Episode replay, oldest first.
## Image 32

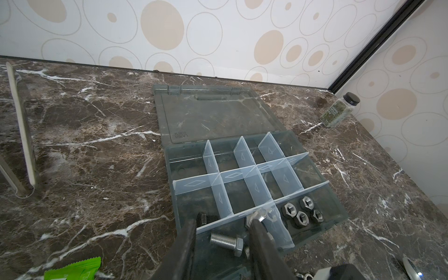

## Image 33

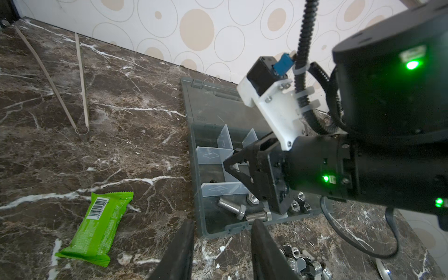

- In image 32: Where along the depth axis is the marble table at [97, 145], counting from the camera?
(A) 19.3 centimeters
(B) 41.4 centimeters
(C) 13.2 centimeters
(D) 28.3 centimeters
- (D) 28.3 centimeters
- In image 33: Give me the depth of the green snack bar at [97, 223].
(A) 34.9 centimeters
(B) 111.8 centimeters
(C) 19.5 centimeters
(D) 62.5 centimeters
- (C) 19.5 centimeters
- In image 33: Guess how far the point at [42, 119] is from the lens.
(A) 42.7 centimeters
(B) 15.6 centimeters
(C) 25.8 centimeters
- (C) 25.8 centimeters
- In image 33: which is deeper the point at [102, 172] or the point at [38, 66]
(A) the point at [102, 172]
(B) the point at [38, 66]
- (B) the point at [38, 66]
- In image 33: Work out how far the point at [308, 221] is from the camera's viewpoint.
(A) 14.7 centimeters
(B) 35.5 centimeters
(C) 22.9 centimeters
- (B) 35.5 centimeters
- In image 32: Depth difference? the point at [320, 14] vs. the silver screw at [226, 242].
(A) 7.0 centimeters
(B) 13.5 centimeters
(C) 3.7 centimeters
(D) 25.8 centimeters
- (D) 25.8 centimeters
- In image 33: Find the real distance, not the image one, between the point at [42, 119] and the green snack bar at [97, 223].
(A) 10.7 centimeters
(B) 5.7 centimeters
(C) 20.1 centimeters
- (C) 20.1 centimeters
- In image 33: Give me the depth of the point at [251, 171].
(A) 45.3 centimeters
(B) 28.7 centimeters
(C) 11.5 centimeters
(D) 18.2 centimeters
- (D) 18.2 centimeters
